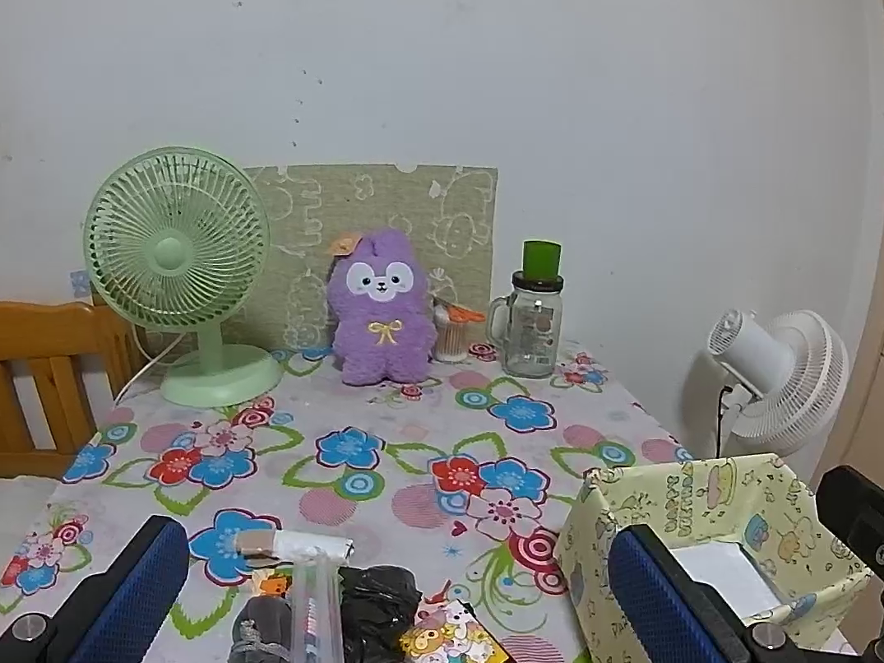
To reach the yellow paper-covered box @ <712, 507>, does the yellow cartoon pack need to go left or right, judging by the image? right
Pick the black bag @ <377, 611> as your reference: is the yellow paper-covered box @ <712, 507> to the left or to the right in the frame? right
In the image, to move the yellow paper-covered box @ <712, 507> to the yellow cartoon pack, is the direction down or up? down
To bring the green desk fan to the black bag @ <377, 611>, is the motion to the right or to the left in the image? right
